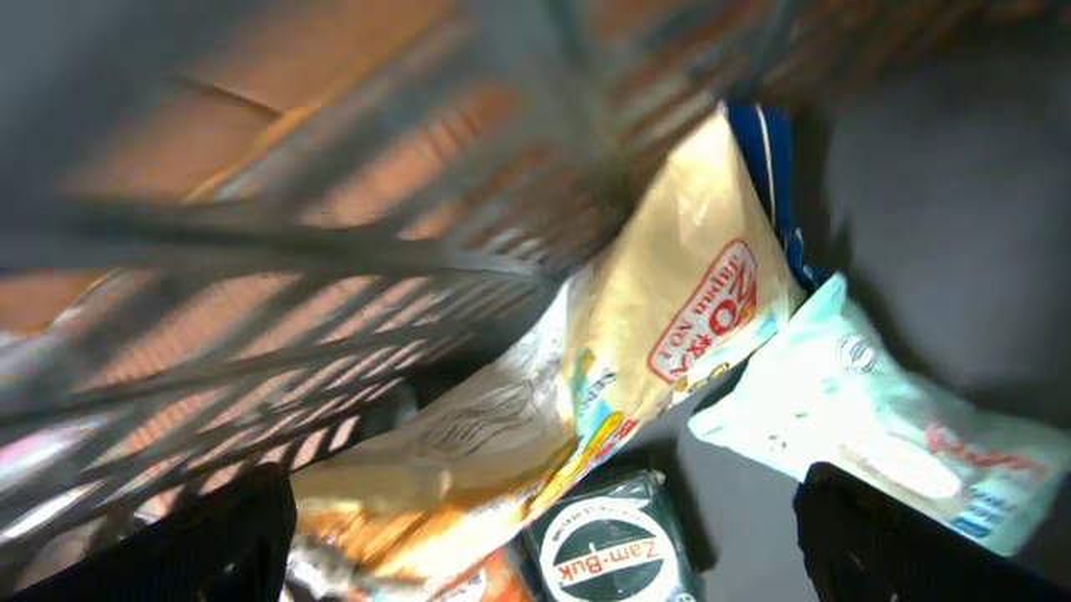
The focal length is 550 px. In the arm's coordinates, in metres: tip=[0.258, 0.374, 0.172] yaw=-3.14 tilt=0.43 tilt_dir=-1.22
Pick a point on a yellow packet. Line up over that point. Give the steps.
Yellow packet: pixel (671, 318)
Where the gripper would land: (561, 425)
Error right in the image ≈ 0.026 m
Error up in the image ≈ 0.028 m
Image right, in the arm's axes = (cos(yaw), sin(yaw)) = (cos(-3.14), sin(-3.14)) = (-1.000, -0.002)
Image up, in the arm's axes = (-sin(yaw), cos(yaw)) = (0.002, -1.000)
Move = error right × image right + error up × image up = 0.026 × (-1.000, -0.002) + 0.028 × (0.002, -1.000) = (-0.026, -0.028) m
New position = tip + move = (0.258, 0.374) + (-0.026, -0.028) = (0.232, 0.346) m
Distance to move = √((-0.026)² + (-0.028)²) = 0.038 m
Lined up before the move (within 0.02 m)? 0.038 ≥ 0.02, so no
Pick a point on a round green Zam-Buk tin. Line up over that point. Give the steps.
Round green Zam-Buk tin: pixel (611, 544)
Where the gripper would land: (561, 425)
Error right in the image ≈ 0.013 m
Error up in the image ≈ -0.074 m
Image right, in the arm's axes = (cos(yaw), sin(yaw)) = (cos(-3.14), sin(-3.14)) = (-1.000, -0.002)
Image up, in the arm's axes = (-sin(yaw), cos(yaw)) = (0.002, -1.000)
Move = error right × image right + error up × image up = 0.013 × (-1.000, -0.002) + (-0.074) × (0.002, -1.000) = (-0.013, 0.074) m
New position = tip + move = (0.258, 0.374) + (-0.013, 0.074) = (0.245, 0.448) m
Distance to move = √((-0.013)² + 0.074²) = 0.075 m
Lined up before the move (within 0.02 m)? 0.075 ≥ 0.02, so no
